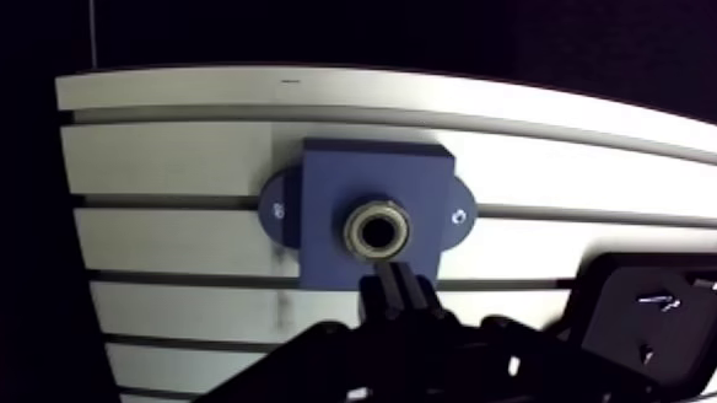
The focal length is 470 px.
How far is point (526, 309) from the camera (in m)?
0.289
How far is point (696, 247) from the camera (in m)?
0.271
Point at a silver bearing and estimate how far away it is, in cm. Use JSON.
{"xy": [376, 226], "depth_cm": 23.3}
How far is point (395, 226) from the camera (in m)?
0.227
